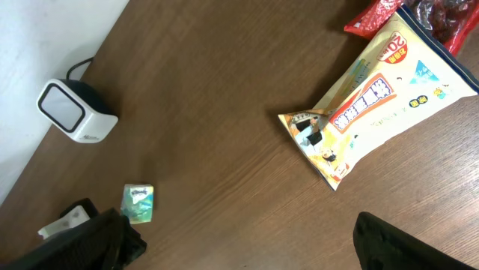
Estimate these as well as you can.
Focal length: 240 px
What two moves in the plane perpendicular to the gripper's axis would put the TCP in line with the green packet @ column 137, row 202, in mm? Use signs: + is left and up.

202, -251

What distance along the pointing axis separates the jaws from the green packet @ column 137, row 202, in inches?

12.2

